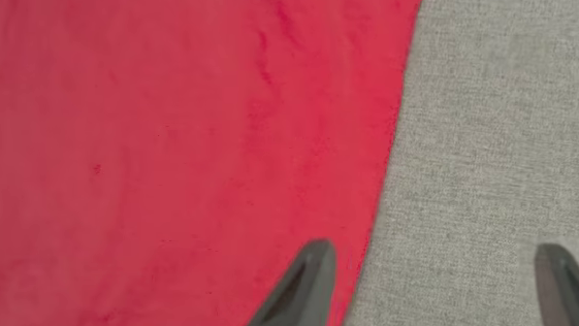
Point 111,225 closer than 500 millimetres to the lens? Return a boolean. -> True
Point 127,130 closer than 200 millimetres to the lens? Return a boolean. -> False
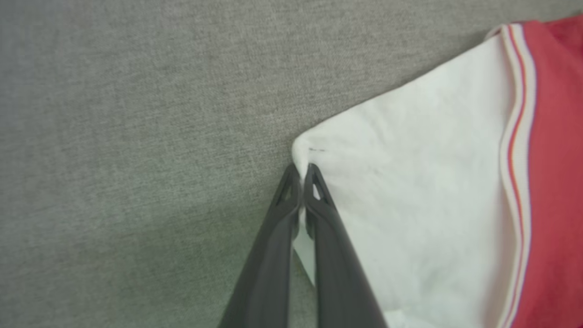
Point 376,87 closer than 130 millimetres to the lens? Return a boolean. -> True
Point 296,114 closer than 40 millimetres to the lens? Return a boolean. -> False
